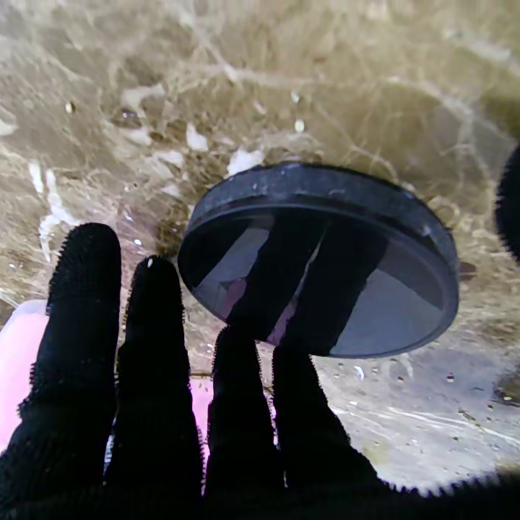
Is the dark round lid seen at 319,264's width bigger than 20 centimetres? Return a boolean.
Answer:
False
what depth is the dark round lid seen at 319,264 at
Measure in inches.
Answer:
4.2 inches.
